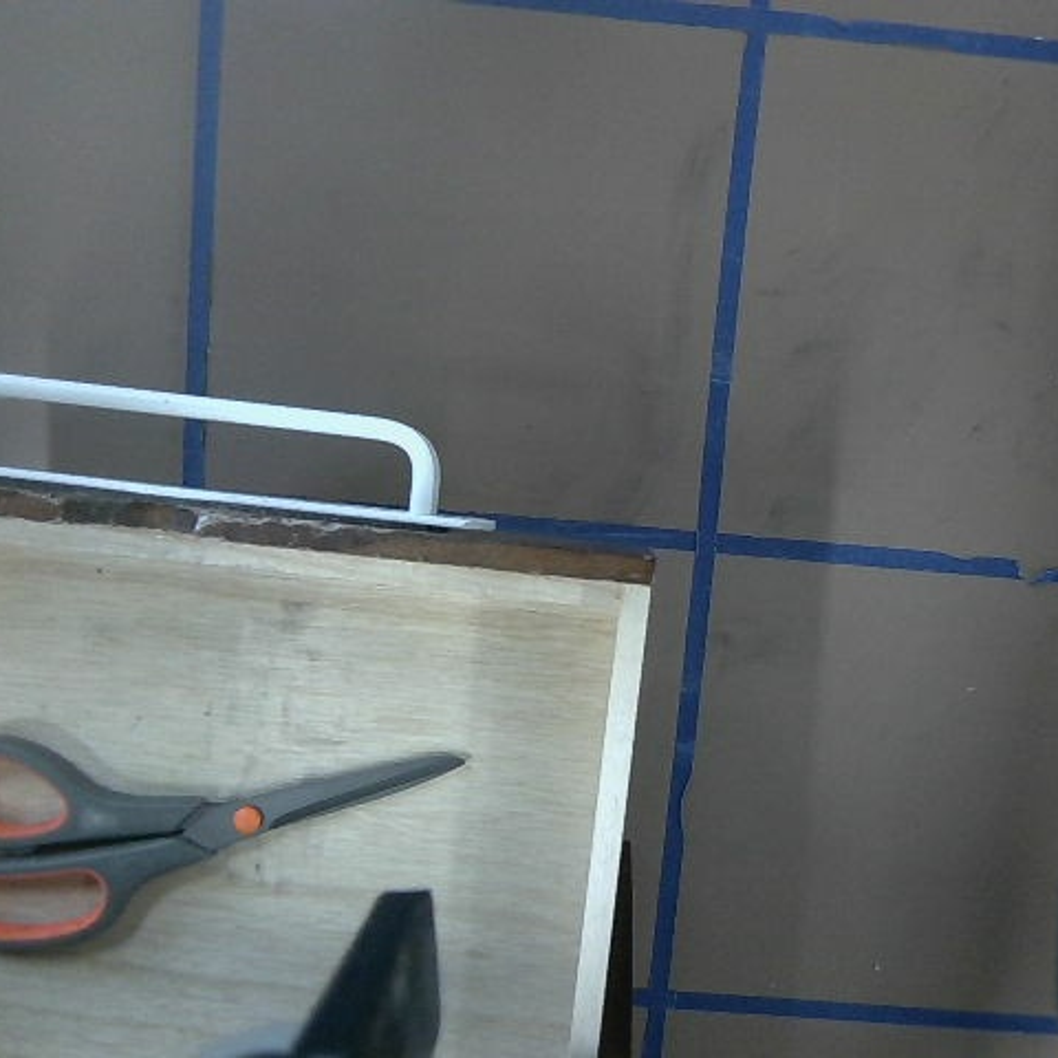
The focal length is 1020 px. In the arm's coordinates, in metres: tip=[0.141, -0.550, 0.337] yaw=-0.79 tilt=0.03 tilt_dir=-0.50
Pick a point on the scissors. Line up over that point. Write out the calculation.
Scissors: at (73, 865)
Where the gripper would land: (674, 590)
Gap right in the image ~ -0.222 m
Gap up in the image ~ -0.077 m
Image right, in the arm's axes = (cos(yaw), sin(yaw)) = (cos(-0.79), sin(-0.79)) = (0.704, -0.710)
Image up, in the arm's axes = (-sin(yaw), cos(yaw)) = (0.710, 0.704)
Move = gap right * image right + gap up * image up = -0.222 * (0.704, -0.710) + (-0.077) * (0.710, 0.704) = (-0.211, 0.103) m
New position = tip + move = (0.141, -0.550) + (-0.211, 0.103) = (-0.070, -0.447) m
Length of the move = sqrt((-0.211)**2 + 0.103**2) = 0.235 m
Lined up to begin with (within 0.02 m)? 0.235 >= 0.02, so no
